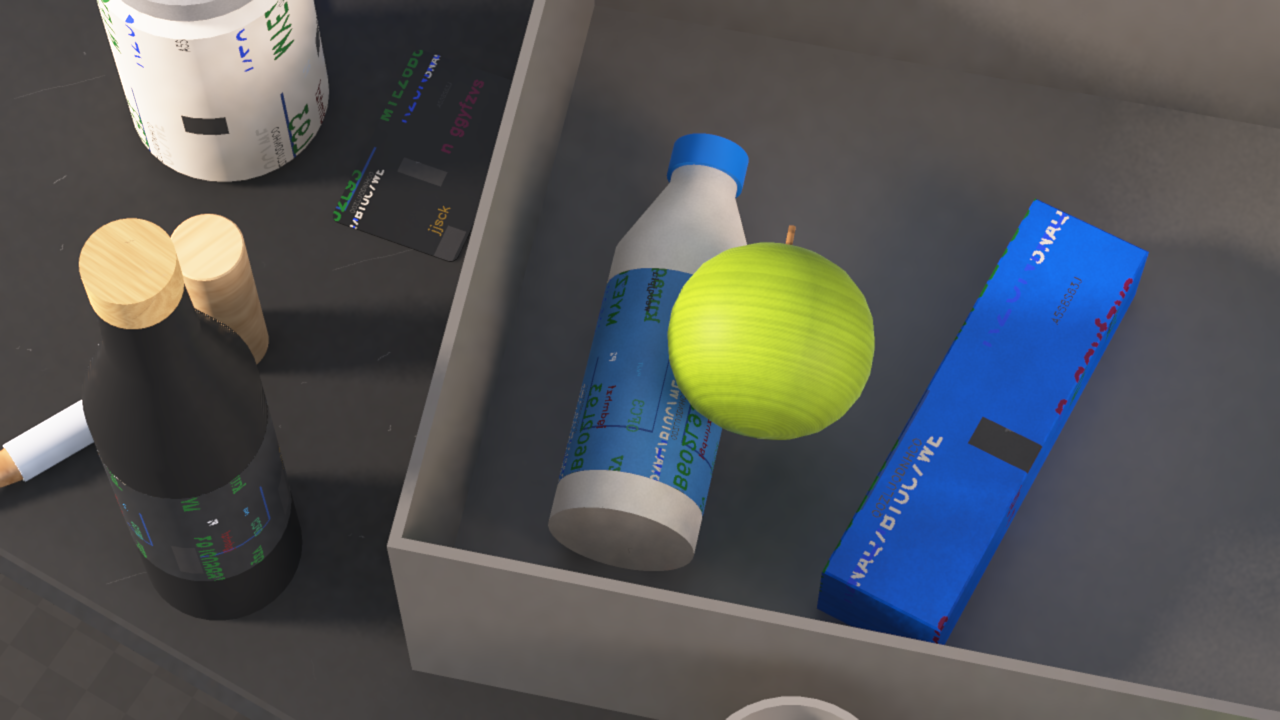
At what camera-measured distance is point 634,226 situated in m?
1.14

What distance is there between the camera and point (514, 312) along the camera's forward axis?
46.10 inches

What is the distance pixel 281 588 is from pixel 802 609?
7.67 inches

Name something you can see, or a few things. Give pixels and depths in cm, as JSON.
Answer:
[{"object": "bottle", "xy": [631, 384], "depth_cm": 109.8}, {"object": "cylinder", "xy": [221, 277], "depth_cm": 109.4}]

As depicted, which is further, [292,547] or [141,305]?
[292,547]

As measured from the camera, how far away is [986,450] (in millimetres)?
1104

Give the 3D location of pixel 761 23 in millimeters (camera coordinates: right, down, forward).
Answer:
(49, -137, 1219)

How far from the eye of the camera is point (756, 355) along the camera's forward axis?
1044 millimetres

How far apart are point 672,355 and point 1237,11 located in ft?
0.86

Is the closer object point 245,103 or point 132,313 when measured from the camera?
point 132,313

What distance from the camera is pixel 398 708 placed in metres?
1.10

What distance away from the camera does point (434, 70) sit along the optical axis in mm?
1223

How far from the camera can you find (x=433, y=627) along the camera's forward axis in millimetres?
1064

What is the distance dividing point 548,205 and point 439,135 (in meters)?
0.06

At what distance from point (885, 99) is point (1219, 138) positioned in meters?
0.14

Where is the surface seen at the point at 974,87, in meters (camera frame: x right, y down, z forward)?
(0.136, -0.111, 1.216)

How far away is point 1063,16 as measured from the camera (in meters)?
1.17
